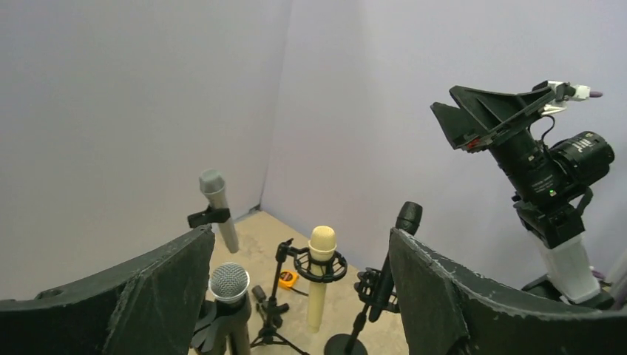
Prompt: Looking at this photo, what's the depth of the cream microphone at x=320, y=271? (Unit: mm) A rough figure will do. Just the number.
Response: 573

Prompt: Compared with the spot at x=55, y=243, is the spot at x=282, y=39 closer to the camera? Answer yes or no.
Response: No

Prompt: The spot at x=43, y=152 and the spot at x=453, y=126: which is further from the camera?
Response: spot at x=43, y=152

Prompt: distance camera the spot at x=23, y=237
(Unit: mm) A rough figure will do. Just the number.
Response: 643

Prompt: Depth reading at the spot at x=339, y=195? (Unit: mm) A rough figure will do. Just the number.
Response: 1059

Prompt: What distance separates the cream microphone at x=320, y=271 from the spot at x=43, y=152? (Unit: mm) A rough figure will do. Just the number.
Response: 579

Prompt: Would the spot at x=592, y=87 be more than 300 millimeters from the camera in this shot? Answer yes or no.
Response: Yes

